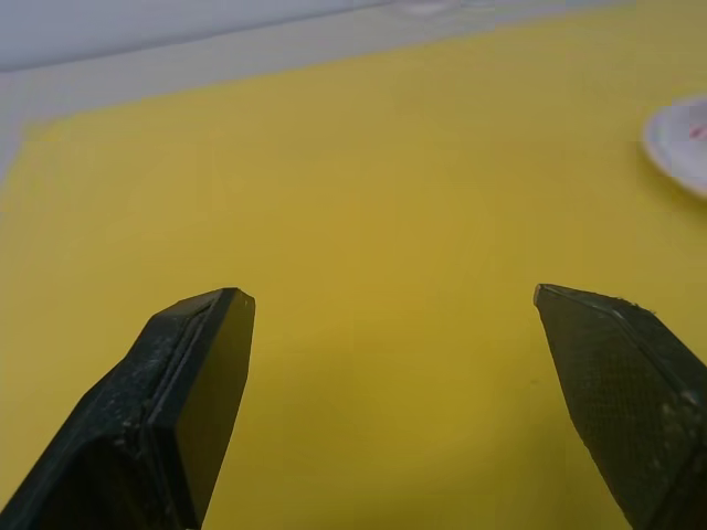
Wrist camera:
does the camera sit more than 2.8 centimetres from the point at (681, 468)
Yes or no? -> Yes
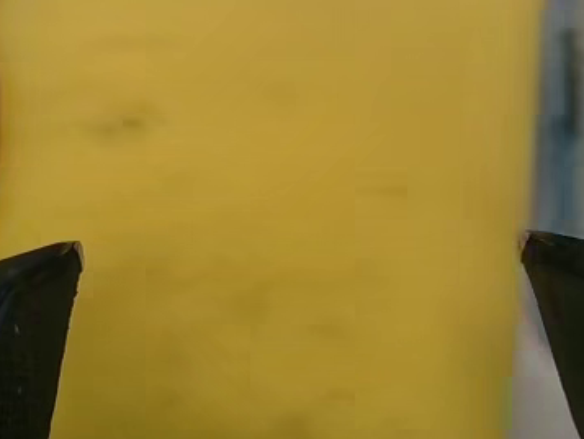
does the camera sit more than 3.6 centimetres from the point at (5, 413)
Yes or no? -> Yes
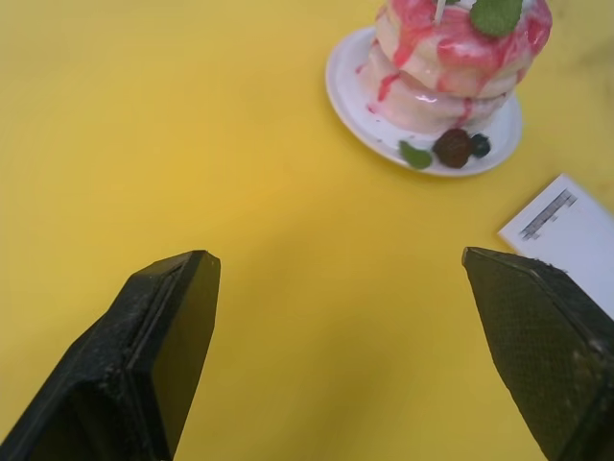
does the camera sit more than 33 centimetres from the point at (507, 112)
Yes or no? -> No
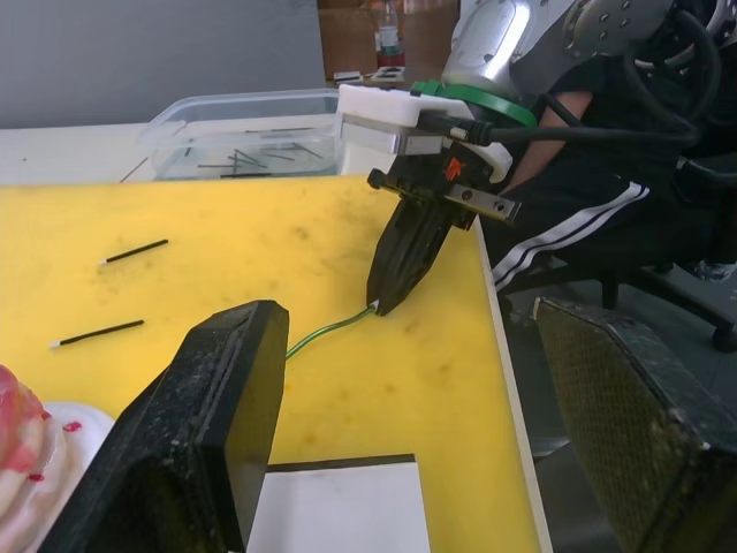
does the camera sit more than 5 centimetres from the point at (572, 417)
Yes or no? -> Yes
